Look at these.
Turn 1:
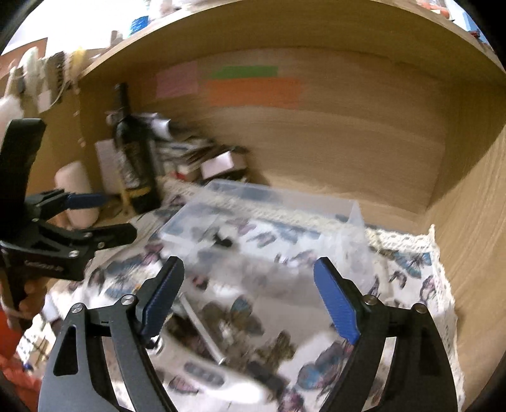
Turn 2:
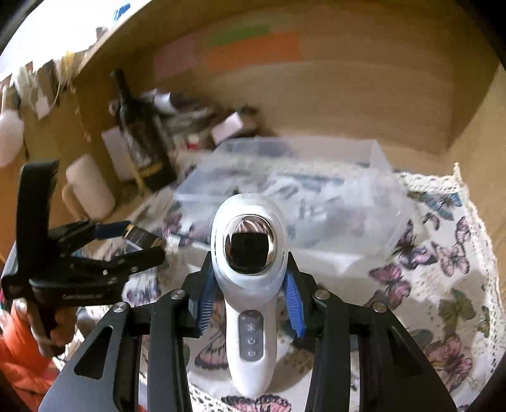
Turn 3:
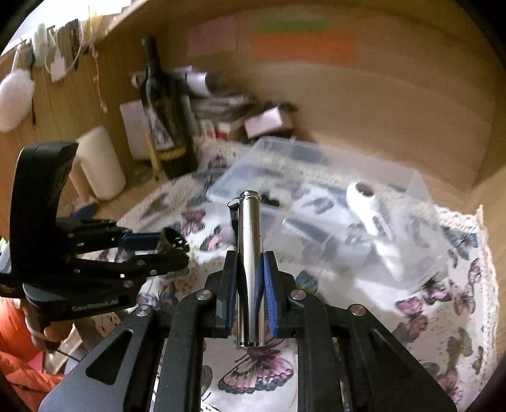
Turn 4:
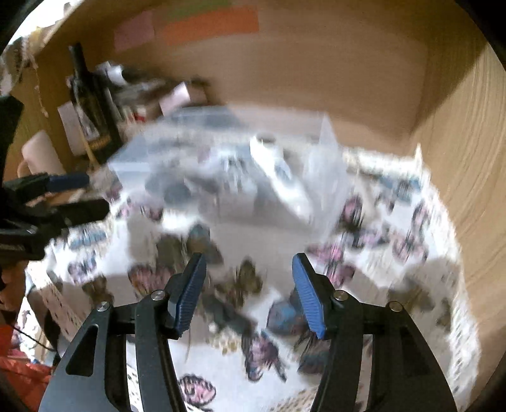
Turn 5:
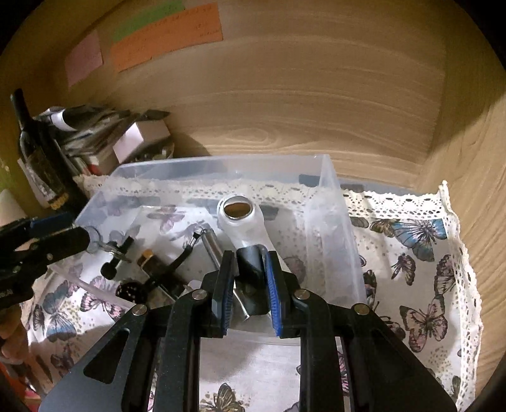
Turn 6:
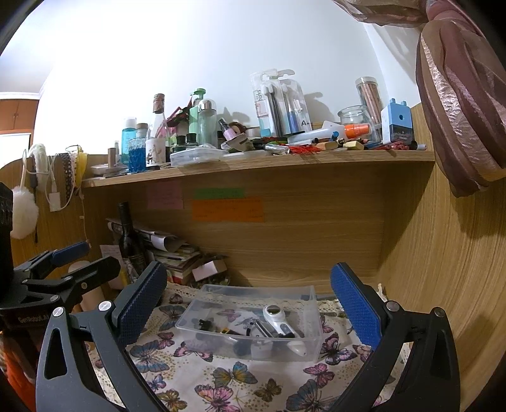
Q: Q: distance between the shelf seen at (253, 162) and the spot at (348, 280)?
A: Roughly 20.3 centimeters in a straight line.
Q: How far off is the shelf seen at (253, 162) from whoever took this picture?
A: Roughly 25.8 centimeters from the viewpoint.
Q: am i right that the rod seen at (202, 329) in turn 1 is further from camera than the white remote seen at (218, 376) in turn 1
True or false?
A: true
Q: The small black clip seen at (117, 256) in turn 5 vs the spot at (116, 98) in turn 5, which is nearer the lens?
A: The small black clip seen at (117, 256) in turn 5 sits closer.
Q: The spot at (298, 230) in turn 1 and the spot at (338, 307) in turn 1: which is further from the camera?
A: The spot at (298, 230) in turn 1 is farther.
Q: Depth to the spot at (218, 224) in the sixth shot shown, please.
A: Somewhere near 53.2 centimeters.
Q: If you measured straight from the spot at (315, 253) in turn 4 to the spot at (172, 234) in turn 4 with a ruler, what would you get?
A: Close to 14.9 centimeters.
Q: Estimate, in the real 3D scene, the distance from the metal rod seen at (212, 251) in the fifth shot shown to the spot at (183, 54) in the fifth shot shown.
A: Around 26.3 centimeters.
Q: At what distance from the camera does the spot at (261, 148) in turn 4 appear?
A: It's 24.7 centimeters away.
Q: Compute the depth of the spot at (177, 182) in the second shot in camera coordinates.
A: I'd estimate 38.2 centimeters.
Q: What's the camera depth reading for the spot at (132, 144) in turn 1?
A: That's 31.4 centimeters.
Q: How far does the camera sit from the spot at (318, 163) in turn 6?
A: About 23.8 centimeters.
